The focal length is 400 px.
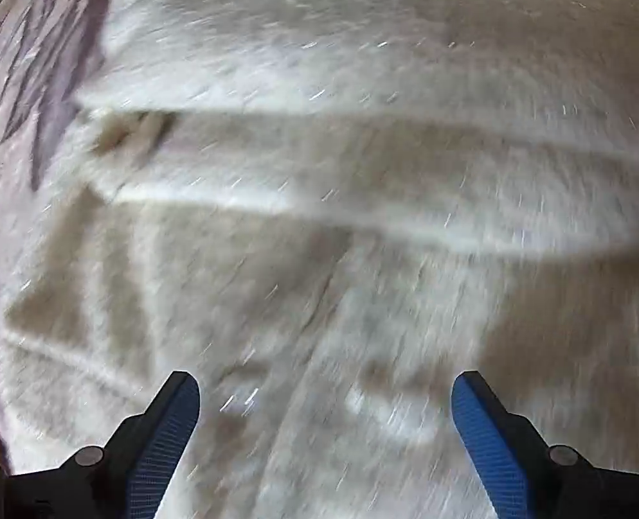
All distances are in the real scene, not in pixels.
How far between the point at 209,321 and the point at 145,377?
4.5cm

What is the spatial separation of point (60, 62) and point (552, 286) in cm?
42.0

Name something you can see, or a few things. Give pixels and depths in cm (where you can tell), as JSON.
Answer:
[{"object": "floral blanket", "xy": [19, 44], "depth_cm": 37.2}, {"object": "coat", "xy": [385, 88]}]

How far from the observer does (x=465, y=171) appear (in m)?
0.128

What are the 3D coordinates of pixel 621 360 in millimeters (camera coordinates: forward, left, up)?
(102, -101, -33)

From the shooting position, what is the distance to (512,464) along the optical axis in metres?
0.069

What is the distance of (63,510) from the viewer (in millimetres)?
50

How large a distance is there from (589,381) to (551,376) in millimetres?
14

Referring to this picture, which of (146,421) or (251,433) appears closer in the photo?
(146,421)

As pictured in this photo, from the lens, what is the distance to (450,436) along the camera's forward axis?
0.384 ft

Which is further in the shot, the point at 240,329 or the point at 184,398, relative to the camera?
the point at 240,329

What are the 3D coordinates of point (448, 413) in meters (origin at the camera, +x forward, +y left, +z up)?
(0.119, -0.043, -0.051)

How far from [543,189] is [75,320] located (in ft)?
0.725

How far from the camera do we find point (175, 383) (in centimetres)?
10.0

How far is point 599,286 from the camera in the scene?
11.2 cm

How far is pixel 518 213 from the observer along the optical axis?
0.396ft

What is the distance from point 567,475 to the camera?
6.0 cm

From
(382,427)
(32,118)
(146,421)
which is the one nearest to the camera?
(146,421)
